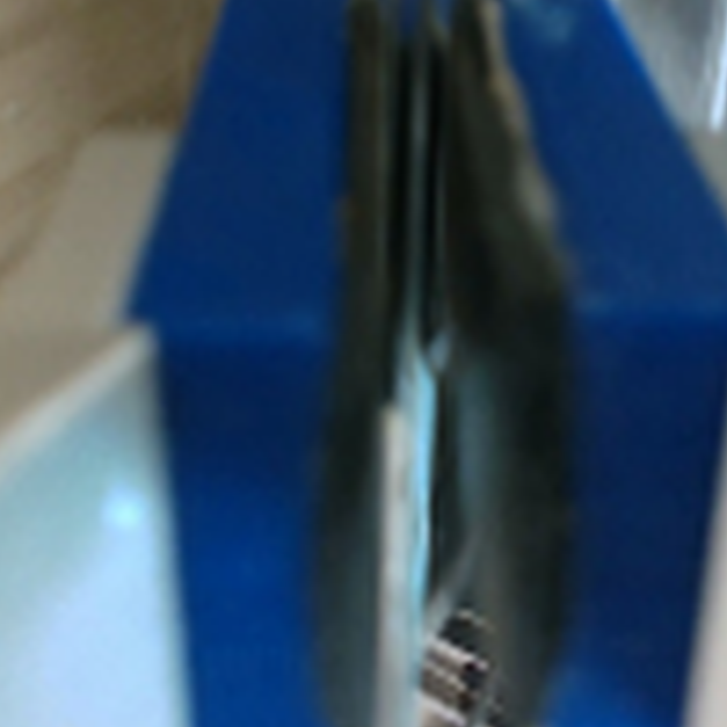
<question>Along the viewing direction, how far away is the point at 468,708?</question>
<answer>28.0 centimetres.</answer>
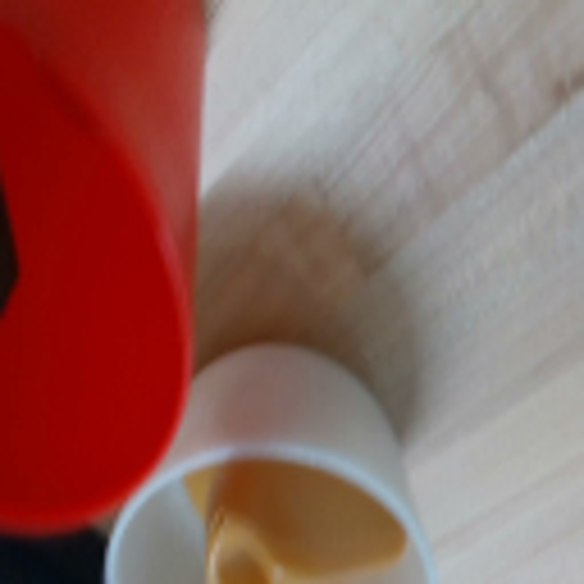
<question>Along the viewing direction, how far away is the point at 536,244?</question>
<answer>18.0 centimetres.</answer>
